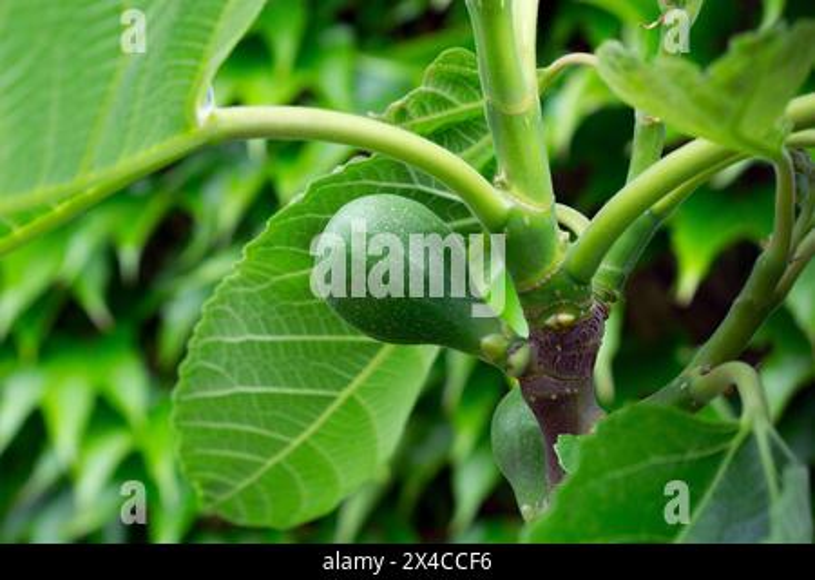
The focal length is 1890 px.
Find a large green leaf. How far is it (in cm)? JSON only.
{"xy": [299, 356], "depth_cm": 47.1}
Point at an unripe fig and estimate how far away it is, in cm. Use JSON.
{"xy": [404, 278], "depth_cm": 38.0}
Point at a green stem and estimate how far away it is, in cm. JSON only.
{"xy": [372, 144], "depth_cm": 36.8}
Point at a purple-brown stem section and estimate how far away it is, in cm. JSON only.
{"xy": [564, 383], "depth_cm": 37.3}
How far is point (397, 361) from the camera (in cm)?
48.4
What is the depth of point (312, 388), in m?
0.480
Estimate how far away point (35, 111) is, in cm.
34.1
